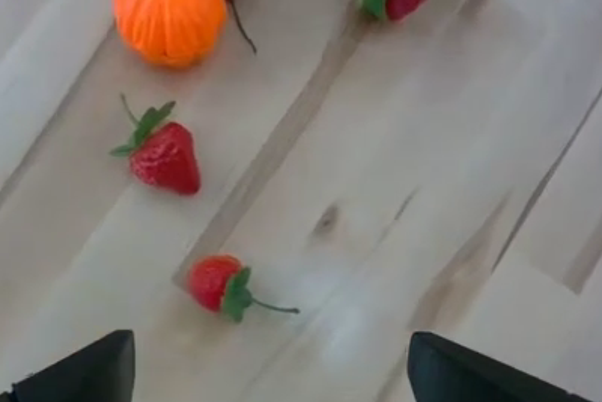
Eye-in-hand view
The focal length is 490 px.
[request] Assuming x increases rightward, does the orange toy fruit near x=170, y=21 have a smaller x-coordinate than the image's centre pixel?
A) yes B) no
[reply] A) yes
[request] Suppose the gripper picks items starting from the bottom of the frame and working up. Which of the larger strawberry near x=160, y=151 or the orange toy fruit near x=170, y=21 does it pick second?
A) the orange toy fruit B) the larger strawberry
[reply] A) the orange toy fruit
